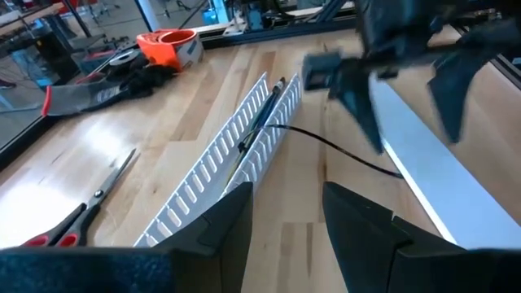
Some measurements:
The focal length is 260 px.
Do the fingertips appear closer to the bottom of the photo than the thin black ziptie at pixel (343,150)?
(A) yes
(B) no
(A) yes
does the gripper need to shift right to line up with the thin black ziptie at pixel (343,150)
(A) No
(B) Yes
(B) Yes
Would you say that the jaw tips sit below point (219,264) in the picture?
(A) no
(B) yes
(A) no
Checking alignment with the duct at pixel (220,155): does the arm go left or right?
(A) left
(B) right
(A) left
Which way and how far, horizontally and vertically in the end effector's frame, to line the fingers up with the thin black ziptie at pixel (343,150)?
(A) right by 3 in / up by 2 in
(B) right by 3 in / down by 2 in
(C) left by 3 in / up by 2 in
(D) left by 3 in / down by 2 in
(B) right by 3 in / down by 2 in
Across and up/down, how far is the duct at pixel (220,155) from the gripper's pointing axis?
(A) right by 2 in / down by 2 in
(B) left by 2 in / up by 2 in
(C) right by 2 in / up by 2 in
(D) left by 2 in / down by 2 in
(D) left by 2 in / down by 2 in
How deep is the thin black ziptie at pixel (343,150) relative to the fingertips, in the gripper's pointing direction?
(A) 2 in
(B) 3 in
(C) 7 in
(C) 7 in
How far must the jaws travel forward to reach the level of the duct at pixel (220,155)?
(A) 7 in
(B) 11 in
(A) 7 in
